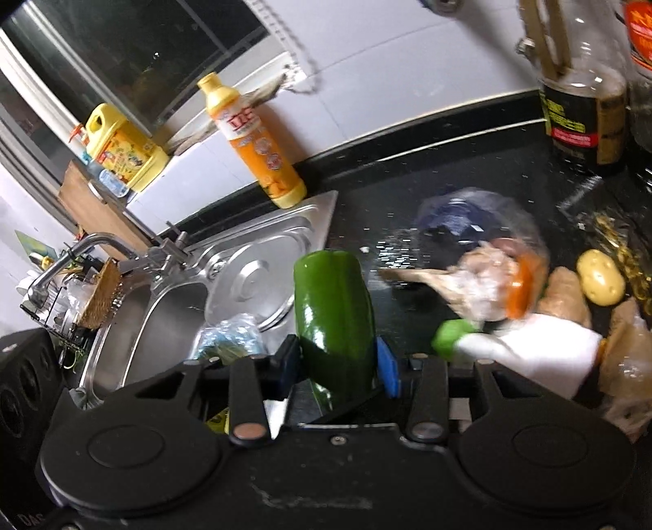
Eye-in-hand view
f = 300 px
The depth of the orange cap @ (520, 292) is 0.165 meters.
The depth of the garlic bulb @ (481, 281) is 0.182 meters.
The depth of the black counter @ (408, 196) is 0.356 meters.
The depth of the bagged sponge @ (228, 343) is 0.393 meters.
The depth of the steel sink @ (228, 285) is 0.477 meters.
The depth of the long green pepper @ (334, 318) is 0.142 meters.
